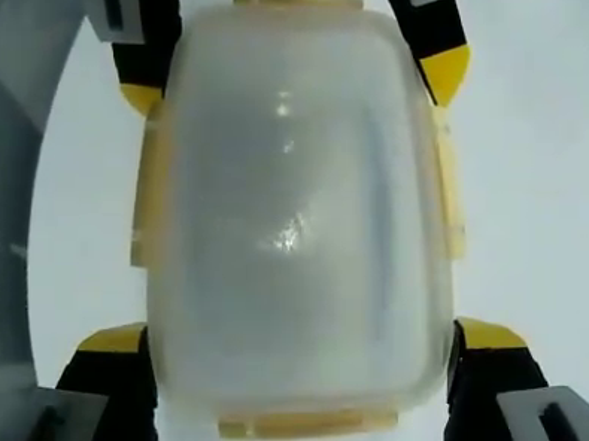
State how much farther from the camera the surface at 512,264 is than the surface at 69,352. It's 0.026 m deeper.
What is the distance between the camera and the surface at 477,164? 0.192 m, roughly.
closer to camera: the surface at 93,108 or the surface at 123,334? It looks like the surface at 123,334 is nearer.
From the camera, how far is the surface at 471,207? Its depth is about 0.187 m.
